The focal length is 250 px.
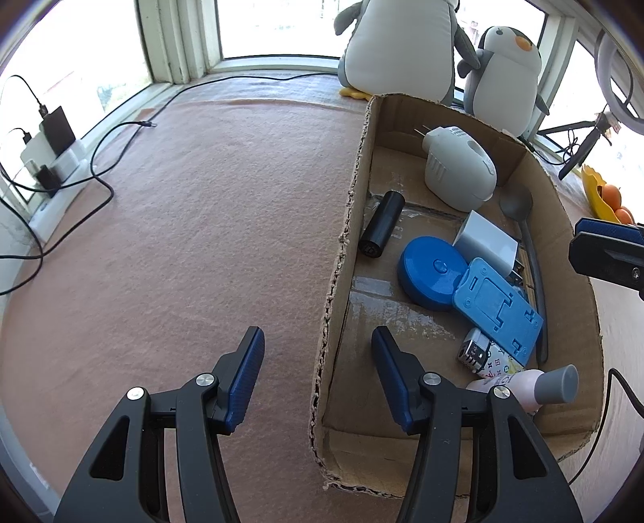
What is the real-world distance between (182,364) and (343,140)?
0.241 metres

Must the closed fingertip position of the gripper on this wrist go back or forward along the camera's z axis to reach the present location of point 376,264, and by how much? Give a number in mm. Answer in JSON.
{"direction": "forward", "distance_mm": 24}

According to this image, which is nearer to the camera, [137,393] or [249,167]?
[137,393]

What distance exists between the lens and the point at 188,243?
0.535 feet

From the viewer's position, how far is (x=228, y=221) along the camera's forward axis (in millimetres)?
173

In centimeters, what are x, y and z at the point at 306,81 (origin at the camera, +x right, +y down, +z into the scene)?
(-2.0, -31.6, 33.4)

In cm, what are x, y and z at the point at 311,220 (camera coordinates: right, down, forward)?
(-0.5, -3.4, 17.6)

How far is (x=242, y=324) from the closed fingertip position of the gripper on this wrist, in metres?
0.044

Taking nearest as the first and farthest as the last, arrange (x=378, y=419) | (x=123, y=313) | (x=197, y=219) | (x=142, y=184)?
(x=378, y=419) → (x=123, y=313) → (x=197, y=219) → (x=142, y=184)

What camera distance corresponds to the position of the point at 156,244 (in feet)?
0.531

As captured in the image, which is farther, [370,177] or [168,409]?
[370,177]

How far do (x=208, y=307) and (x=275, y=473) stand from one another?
0.345 ft

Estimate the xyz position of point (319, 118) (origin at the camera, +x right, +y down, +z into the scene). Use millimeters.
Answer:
(2, -176, 255)

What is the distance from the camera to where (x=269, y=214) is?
177mm

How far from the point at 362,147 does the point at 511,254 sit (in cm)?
12.7

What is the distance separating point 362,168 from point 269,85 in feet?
1.087

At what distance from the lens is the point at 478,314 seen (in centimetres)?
12.1

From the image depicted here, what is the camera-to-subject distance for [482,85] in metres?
0.239

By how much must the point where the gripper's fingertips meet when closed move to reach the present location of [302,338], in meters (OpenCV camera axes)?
(-0.008, 0.005, 0.004)

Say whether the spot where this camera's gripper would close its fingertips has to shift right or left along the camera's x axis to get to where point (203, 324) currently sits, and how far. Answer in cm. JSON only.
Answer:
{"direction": "left", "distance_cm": 6.9}

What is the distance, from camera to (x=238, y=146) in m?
0.222

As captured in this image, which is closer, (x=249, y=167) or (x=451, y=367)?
(x=451, y=367)

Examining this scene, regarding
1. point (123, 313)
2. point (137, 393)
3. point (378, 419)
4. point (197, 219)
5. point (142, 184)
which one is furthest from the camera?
point (142, 184)

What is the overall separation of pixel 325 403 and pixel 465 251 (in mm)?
132

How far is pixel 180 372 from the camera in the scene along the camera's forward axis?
0.393ft

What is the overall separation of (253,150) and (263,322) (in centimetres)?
16.9

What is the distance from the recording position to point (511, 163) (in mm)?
182
